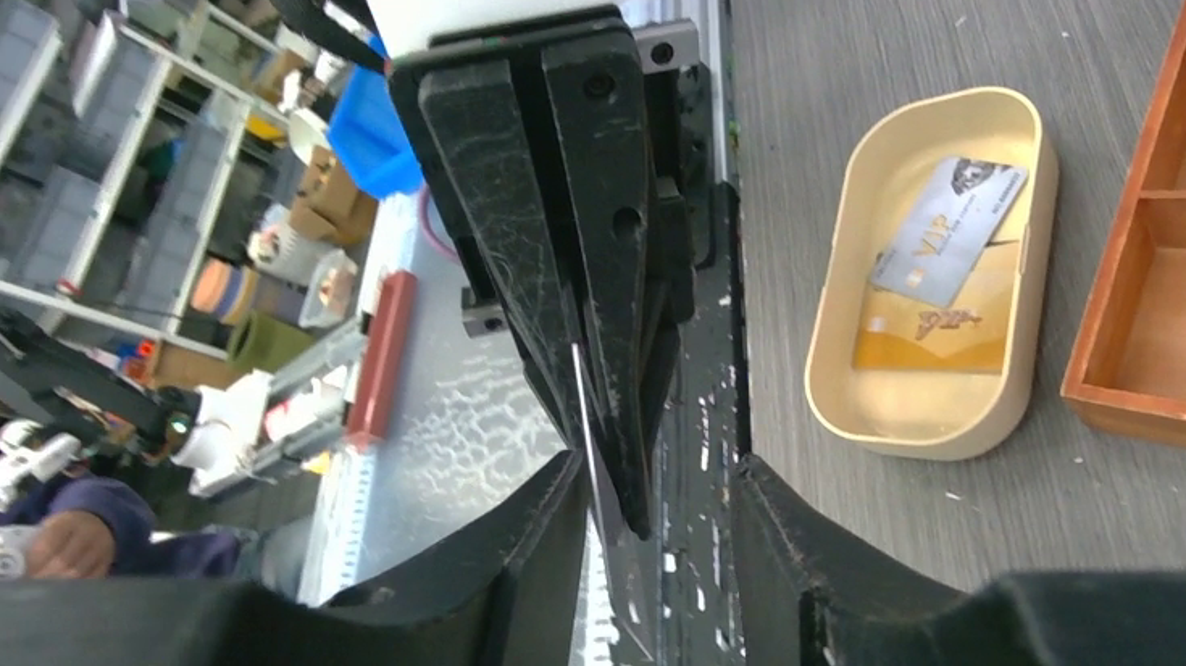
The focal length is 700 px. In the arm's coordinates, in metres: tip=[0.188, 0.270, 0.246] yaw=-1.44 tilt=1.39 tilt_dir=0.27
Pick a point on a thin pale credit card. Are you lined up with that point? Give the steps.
Thin pale credit card: at (927, 263)
Spot straight below the gripper: (980, 604)
Gap right in the image ≈ 0.010 m (measured parallel to the ground, though from here the point appears left of the landing spot)
Gap up in the image ≈ 0.176 m
Image right, in the arm's axes = (cos(yaw), sin(yaw)) = (cos(-1.44), sin(-1.44)) = (0.130, -0.991)
Image up, in the arm's axes = (-sin(yaw), cos(yaw)) = (0.991, 0.130)
Move = gap right * image right + gap up * image up = 0.010 * (0.130, -0.991) + 0.176 * (0.991, 0.130) = (0.176, 0.013) m
Goal = tip + move = (0.188, 0.270) + (0.176, 0.013) = (0.364, 0.283) m
Distance to move = sqrt(0.176^2 + 0.013^2) = 0.176 m
Lined up (within 0.02 m)? 0.176 >= 0.02, so no
